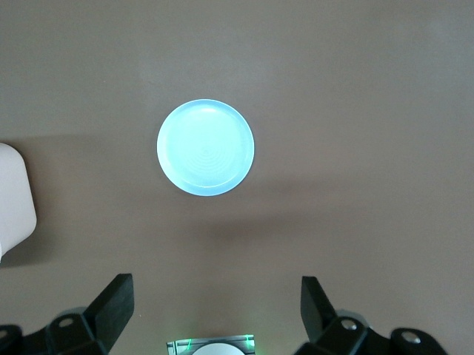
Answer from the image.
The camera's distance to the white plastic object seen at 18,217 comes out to 50.6 cm.
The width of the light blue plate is 18.4 cm.
